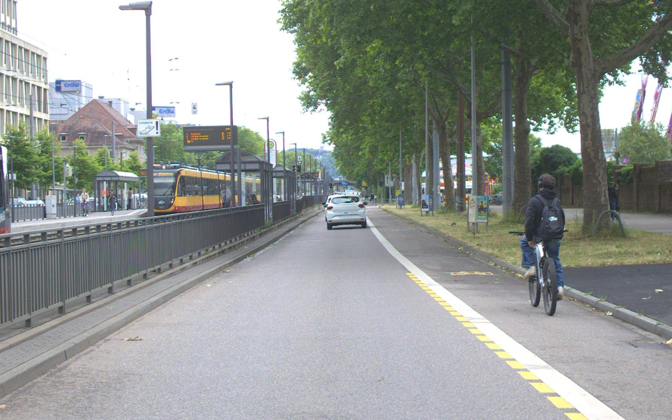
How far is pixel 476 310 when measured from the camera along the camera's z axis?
681 inches

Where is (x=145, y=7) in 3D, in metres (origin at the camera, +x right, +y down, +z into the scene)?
(-3.26, -3.44, 21.19)

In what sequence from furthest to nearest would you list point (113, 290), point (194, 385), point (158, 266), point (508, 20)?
point (508, 20)
point (158, 266)
point (113, 290)
point (194, 385)

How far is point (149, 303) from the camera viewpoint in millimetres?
16420

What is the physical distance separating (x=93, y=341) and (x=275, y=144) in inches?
1750

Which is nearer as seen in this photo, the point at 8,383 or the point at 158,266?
the point at 8,383

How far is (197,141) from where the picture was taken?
126 ft

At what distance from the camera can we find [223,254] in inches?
1111

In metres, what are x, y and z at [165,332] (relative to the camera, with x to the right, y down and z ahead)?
(-1.92, 1.37, 13.97)

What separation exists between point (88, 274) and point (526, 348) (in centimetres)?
520

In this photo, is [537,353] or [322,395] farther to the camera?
[537,353]

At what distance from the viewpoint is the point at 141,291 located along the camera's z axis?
17.8m

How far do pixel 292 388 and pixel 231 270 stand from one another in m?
14.8

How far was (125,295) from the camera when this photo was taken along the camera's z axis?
56.3 ft

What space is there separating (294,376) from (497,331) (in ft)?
14.7

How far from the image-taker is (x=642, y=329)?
49.5 feet

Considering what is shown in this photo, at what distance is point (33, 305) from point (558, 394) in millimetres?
5296

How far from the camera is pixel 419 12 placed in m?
38.2

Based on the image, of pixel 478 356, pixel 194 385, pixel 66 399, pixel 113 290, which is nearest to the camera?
pixel 66 399

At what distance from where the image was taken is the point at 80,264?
46.8 feet

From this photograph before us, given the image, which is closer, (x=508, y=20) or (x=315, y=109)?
(x=508, y=20)

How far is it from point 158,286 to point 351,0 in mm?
12974

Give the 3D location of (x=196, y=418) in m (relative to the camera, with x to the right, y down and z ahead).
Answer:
(-0.96, 1.43, 8.58)
